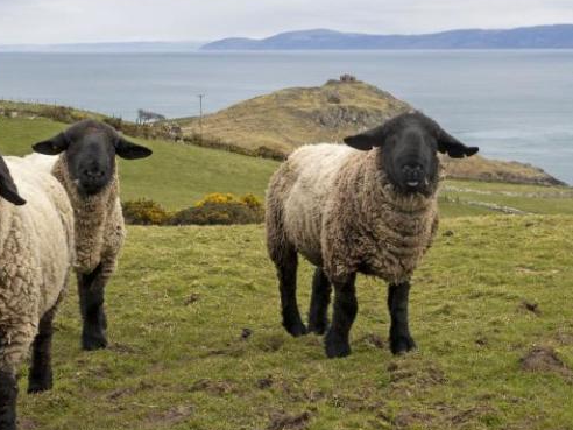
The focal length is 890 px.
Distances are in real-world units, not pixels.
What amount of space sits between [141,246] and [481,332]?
8614 millimetres

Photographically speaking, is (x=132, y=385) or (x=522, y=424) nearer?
(x=522, y=424)

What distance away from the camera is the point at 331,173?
1109 cm

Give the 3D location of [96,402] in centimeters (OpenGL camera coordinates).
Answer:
(-188, -186, -896)

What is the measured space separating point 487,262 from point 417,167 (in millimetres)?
6307

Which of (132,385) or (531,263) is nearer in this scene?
(132,385)

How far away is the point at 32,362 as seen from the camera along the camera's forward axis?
369 inches

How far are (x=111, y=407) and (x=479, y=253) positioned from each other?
9075mm

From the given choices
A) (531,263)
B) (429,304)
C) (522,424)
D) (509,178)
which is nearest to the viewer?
(522,424)

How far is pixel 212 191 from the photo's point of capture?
4121 cm

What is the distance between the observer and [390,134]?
9.97 m

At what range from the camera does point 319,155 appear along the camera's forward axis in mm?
11920

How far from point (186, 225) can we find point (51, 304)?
15574mm

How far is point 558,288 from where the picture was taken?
13.1 meters

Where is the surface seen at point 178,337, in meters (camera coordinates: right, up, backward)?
(-1.36, -1.55, -11.39)

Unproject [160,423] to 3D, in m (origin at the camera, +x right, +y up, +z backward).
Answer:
(-1.16, -1.92, -8.30)

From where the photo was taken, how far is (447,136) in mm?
9836

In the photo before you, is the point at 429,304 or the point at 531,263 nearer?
the point at 429,304

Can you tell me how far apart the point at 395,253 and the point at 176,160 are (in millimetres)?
37025

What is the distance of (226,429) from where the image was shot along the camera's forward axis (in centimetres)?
804

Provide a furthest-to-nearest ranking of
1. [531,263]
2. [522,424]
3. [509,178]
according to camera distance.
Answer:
[509,178] → [531,263] → [522,424]

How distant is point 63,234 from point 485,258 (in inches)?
344

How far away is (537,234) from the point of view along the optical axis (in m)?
17.7
